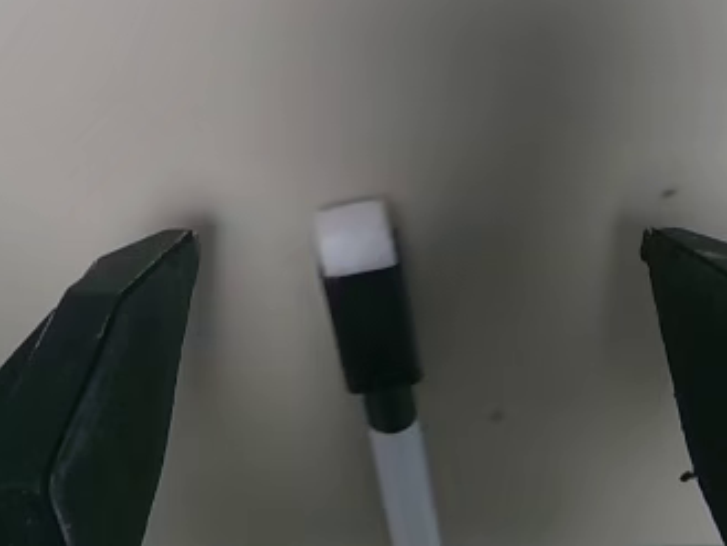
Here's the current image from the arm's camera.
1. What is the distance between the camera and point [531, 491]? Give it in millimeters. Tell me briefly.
178 millimetres.
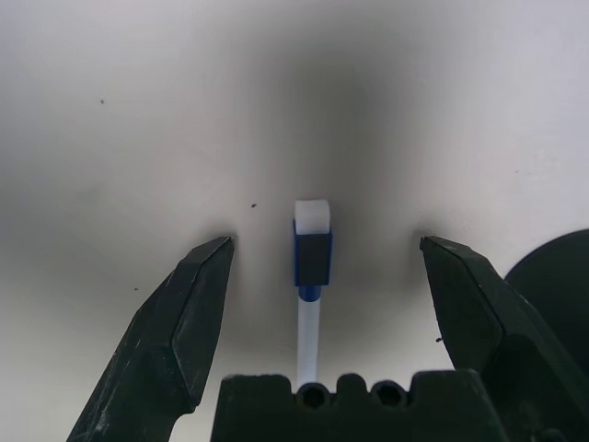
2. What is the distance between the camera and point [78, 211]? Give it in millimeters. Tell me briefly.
119 millimetres.
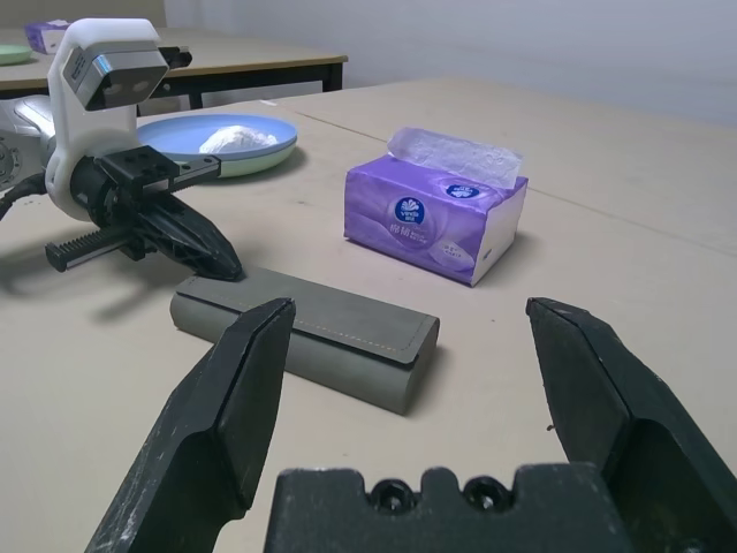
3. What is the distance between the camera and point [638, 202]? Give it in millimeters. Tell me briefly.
503 millimetres.
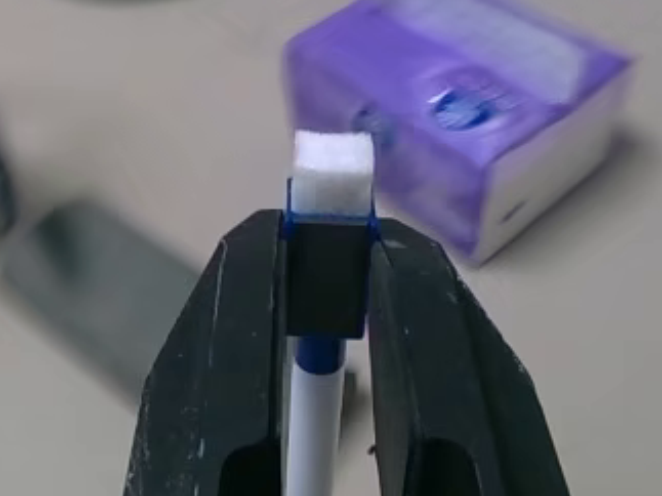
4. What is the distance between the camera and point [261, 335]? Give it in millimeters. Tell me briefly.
97 millimetres.
